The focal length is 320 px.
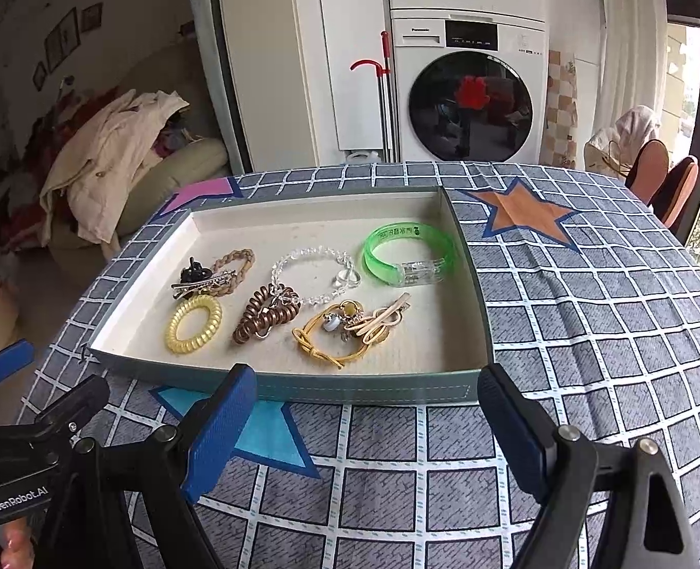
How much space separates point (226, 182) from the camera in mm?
471

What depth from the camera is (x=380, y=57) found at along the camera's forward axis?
3.214 feet

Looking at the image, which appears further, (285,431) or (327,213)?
(327,213)

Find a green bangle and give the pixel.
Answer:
(408, 254)

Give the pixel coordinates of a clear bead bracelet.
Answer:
[312,267]

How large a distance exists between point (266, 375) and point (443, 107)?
1198mm

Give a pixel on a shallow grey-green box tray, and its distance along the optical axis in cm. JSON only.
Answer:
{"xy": [374, 391], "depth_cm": 15.9}

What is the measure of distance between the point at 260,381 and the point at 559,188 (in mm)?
419

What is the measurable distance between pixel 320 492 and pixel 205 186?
492 millimetres

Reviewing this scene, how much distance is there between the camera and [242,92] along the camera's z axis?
886 millimetres

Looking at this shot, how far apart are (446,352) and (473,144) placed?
1.165m

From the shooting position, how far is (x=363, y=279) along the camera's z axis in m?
0.252

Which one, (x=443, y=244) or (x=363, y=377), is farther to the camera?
(x=443, y=244)

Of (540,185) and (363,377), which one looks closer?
(363,377)

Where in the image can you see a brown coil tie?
(266,317)

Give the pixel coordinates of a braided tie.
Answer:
[246,265]

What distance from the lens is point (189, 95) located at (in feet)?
3.305

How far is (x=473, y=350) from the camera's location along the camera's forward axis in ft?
0.586

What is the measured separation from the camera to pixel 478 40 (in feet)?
2.685

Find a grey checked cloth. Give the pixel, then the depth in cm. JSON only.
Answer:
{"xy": [580, 343], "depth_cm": 17.6}

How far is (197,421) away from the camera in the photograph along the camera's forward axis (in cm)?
7.7

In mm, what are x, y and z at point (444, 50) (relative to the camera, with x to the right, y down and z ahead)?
(330, -850, 879)

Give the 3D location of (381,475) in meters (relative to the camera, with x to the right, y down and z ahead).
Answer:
(0.015, 0.099, 0.142)
